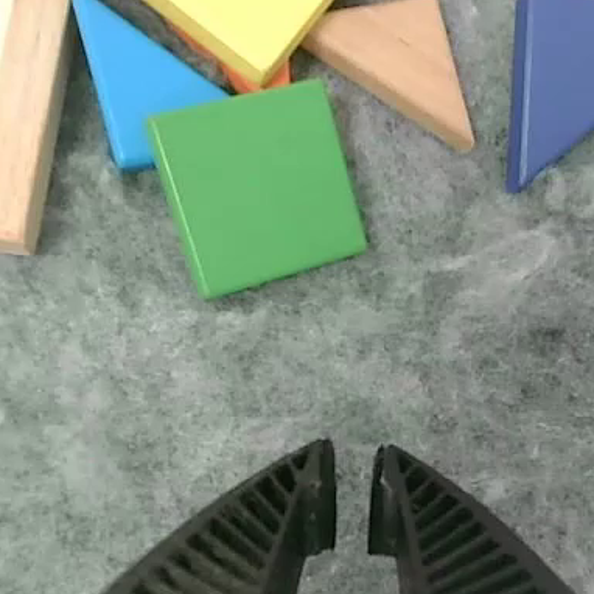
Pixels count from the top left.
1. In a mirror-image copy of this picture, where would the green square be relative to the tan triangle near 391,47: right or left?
Right
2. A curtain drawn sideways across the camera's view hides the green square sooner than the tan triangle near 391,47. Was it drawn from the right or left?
Left
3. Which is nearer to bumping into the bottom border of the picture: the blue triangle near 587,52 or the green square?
The green square
